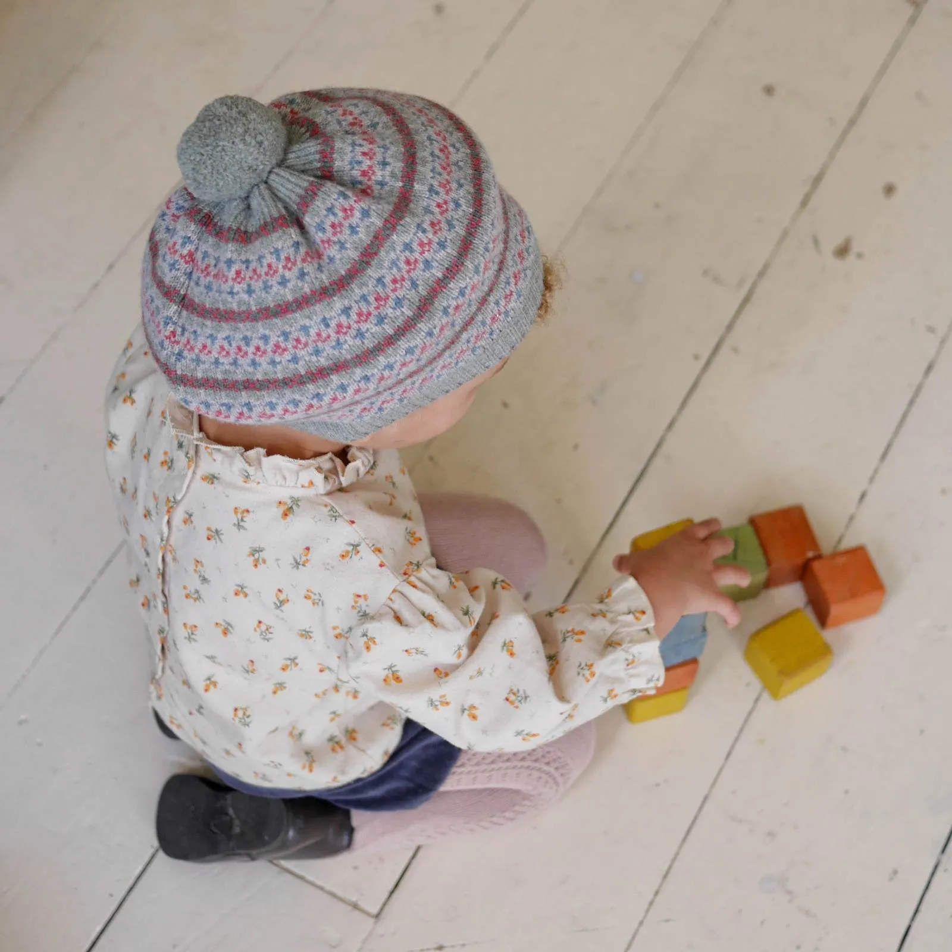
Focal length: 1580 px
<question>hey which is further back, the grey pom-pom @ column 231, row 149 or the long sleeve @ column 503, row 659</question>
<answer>The long sleeve is further.</answer>
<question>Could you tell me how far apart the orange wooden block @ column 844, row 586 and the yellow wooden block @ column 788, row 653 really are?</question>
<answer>Just about 5.7 cm.</answer>
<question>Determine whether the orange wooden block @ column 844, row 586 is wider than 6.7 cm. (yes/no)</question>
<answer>No.</answer>
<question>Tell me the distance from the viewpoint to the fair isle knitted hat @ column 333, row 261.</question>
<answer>About 72.5 cm.</answer>
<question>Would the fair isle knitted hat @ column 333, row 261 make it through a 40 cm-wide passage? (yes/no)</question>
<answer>Yes.</answer>
